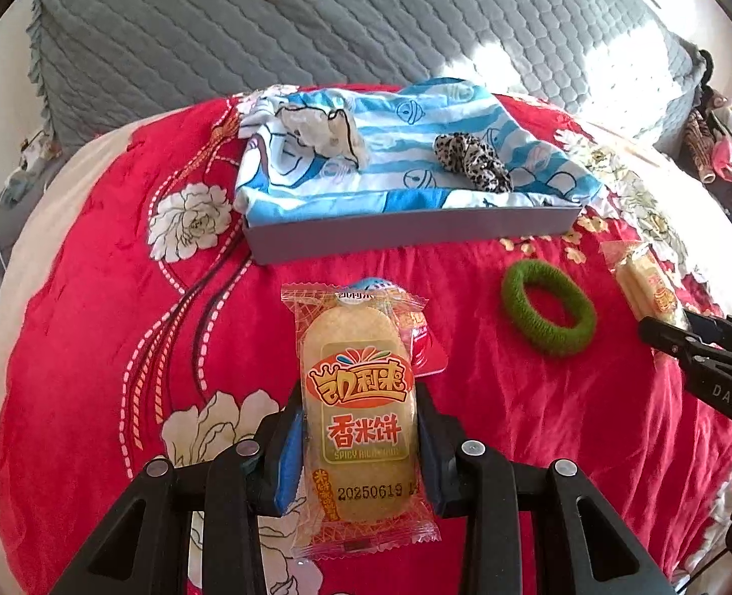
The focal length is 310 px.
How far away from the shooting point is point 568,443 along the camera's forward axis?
5.60 inches

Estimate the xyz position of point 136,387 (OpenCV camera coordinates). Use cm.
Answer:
(-14.1, 5.4, 14.5)

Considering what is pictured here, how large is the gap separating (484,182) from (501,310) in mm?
112

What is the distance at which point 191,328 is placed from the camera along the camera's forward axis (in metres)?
0.18

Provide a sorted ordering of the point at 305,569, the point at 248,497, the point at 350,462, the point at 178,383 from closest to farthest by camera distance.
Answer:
1. the point at 248,497
2. the point at 350,462
3. the point at 305,569
4. the point at 178,383

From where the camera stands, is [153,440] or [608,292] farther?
[608,292]

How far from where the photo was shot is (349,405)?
88 millimetres

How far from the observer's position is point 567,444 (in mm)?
142

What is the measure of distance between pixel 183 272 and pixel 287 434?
17.2 centimetres

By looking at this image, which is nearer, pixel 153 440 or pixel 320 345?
pixel 320 345

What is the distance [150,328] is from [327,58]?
1.890ft

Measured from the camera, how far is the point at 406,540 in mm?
78

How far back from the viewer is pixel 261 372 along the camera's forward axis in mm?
169

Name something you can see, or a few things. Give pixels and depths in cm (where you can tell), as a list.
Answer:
- rice cracker packet (359, 411): 8.8 cm
- leopard scrunchie (472, 162): 23.6 cm
- white scrunchie (326, 132): 23.5 cm
- red egg-shaped snack (427, 348): 16.9 cm
- grey tray (409, 227): 20.9 cm
- green hair ring (548, 313)

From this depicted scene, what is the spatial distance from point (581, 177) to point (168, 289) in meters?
0.35

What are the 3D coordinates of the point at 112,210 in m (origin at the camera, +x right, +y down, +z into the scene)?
(-0.246, -0.087, 0.218)

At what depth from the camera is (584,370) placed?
6.67 inches

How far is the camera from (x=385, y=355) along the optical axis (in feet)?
0.32
